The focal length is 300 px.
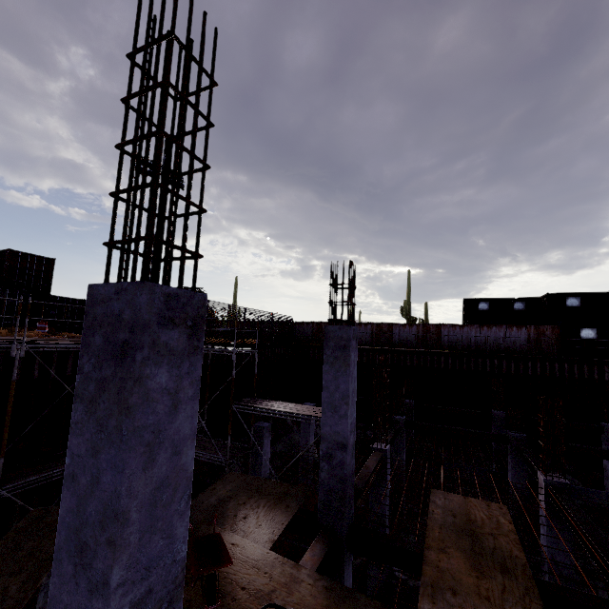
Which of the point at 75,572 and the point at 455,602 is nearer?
the point at 75,572

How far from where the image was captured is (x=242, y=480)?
8125 millimetres

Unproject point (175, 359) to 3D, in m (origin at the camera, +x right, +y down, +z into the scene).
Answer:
(-0.96, 0.41, 2.26)

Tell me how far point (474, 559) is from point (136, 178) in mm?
7736

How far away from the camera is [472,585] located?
191 inches

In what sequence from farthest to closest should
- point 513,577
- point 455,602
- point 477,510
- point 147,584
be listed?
point 477,510, point 513,577, point 455,602, point 147,584

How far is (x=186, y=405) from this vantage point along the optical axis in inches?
92.7

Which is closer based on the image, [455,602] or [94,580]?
[94,580]

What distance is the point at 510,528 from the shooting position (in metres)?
6.43

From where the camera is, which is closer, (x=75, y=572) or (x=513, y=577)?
(x=75, y=572)

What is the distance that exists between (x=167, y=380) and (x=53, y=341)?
11681 millimetres

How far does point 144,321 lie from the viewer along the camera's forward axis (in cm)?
202

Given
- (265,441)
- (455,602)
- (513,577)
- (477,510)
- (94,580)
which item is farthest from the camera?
(265,441)

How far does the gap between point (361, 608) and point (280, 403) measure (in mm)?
7525

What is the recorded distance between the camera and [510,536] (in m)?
6.17

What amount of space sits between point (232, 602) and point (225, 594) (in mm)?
198

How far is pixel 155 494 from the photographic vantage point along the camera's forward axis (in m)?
2.09

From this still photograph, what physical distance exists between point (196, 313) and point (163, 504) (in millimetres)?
1379

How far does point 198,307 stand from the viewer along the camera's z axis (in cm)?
247

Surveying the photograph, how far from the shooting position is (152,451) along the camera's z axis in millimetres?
2074

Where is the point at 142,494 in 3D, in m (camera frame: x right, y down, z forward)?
(-1.07, 1.25, 2.00)

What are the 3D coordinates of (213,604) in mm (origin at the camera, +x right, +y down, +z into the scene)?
(-1208, 3990, 4047)

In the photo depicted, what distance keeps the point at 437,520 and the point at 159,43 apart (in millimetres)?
8926
